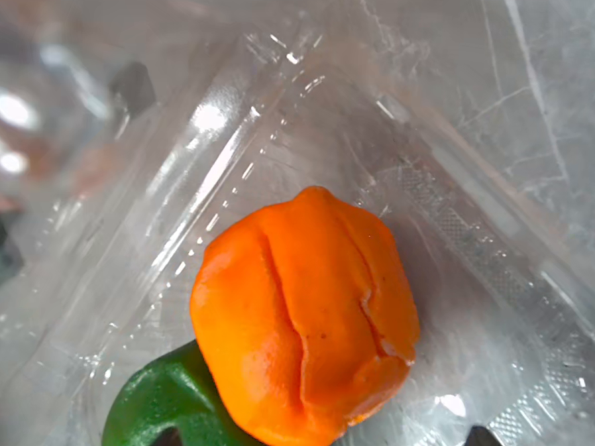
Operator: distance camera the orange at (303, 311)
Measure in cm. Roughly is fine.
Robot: Around 12 cm.
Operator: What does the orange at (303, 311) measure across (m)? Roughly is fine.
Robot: Around 0.07 m.
